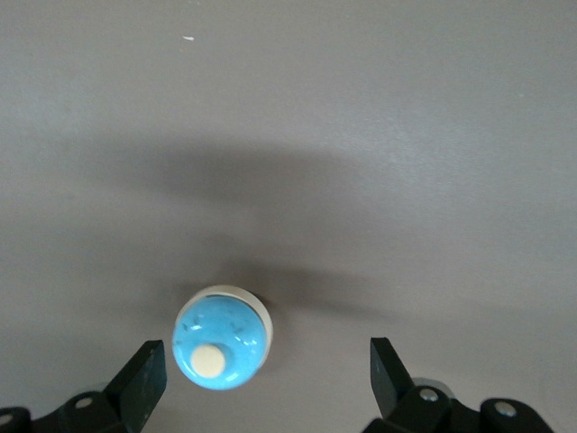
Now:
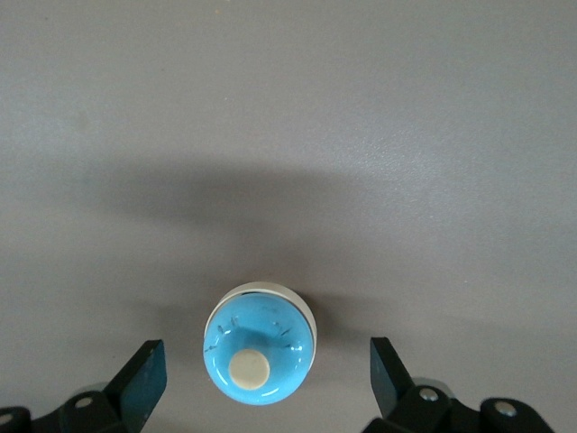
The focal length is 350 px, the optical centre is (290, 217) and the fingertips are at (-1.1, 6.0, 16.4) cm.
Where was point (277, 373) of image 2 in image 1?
[233, 363]
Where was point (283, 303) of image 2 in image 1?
[239, 305]
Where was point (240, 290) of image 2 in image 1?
[208, 291]
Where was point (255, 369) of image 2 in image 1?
[213, 361]
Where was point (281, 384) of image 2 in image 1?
[237, 373]
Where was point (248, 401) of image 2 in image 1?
[210, 386]
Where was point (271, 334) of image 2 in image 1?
[226, 332]
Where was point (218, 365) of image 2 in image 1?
[184, 357]
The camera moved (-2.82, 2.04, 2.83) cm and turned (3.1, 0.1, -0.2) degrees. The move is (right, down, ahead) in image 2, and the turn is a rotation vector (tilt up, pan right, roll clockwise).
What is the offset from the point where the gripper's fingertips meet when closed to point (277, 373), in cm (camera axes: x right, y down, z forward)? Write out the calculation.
In image 1: (233, 363)
Lens distortion: small
Corrected for the turn = (233, 363) rotated by (-3.1, -0.1, 0.2) degrees = (230, 386)
Shift in x = 230 - 277 = -47 px
Pixels from centre = 230 - 290 = -60 px
Depth = (focal length * move right - pixels from centre * move ahead) / shift = (350 * (-2.82) - (-60) * 2.83) / (-47) = (-987 - (-169.8)) / (-47) = -817.2 / (-47) = 17.4 cm
Right of the camera = (x - centre x) * depth / focal length = (277 - 290) * 17.4 / 350 = -0.6 cm
Down from the camera = (y - centre y) * depth / focal length = (373 - 217) * 17.4 / 350 = 7.8 cm
From the fingertips = (right, down, depth) - fingertips = (-0.6, 7.8, 17.4) - (-1.1, 6.0, 16.4) = (0.5, 1.8, 1.0) cm
Between the fingers? no
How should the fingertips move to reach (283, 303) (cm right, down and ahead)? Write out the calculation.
In image 1: (239, 305)
Lens distortion: small
Corrected for the turn = (239, 305) rotated by (-3.1, -0.1, 0.2) degrees = (237, 325)
Shift in x = 237 - 283 = -46 px
Pixels from centre = 237 - 290 = -53 px
Depth = (focal length * move right - pixels from centre * move ahead) / shift = (350 * (-2.82) - (-53) * 2.83) / (-46) = (-987 - (-149.99)) / (-46) = -837.01 / (-46) = 18.2 cm
Right of the camera = (x - centre x) * depth / focal length = (283 - 290) * 18.2 / 350 = -0.4 cm
Down from the camera = (y - centre y) * depth / focal length = (303 - 217) * 18.2 / 350 = 4.5 cm
From the fingertips = (right, down, depth) - fingertips = (-0.4, 4.5, 18.2) - (-1.1, 6.0, 16.4) = (0.7, -1.5, 1.8) cm
Between the fingers? no
